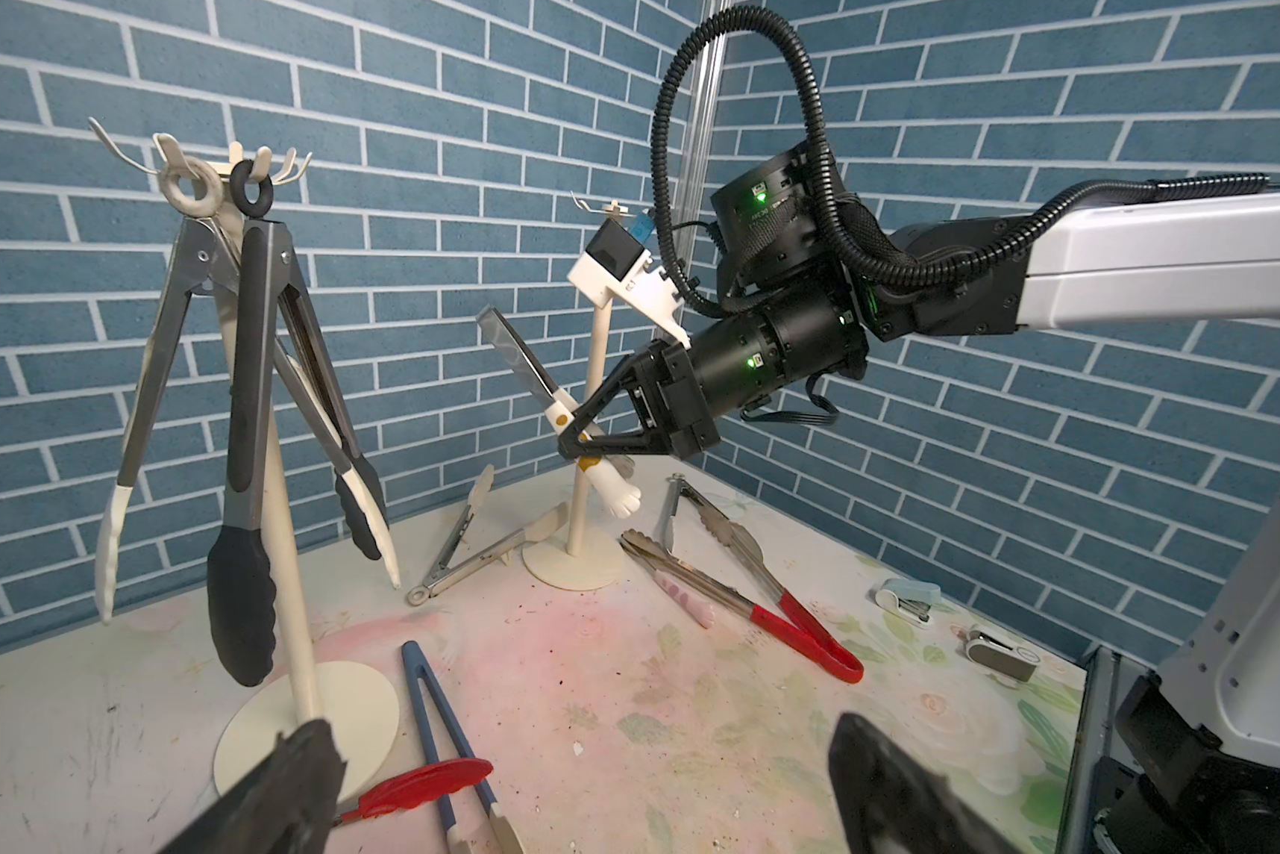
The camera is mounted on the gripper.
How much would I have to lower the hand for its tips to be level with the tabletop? 0.331 m
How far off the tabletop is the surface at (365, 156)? 0.420 m
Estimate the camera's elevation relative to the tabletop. 0.416 m
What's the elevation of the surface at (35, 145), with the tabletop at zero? 0.398 m
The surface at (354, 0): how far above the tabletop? 0.551 m
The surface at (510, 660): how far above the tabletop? 0.000 m
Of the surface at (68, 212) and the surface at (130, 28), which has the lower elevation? the surface at (68, 212)
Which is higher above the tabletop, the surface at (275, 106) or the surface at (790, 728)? the surface at (275, 106)
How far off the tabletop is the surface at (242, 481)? 0.272 m
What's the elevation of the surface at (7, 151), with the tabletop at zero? 0.392 m
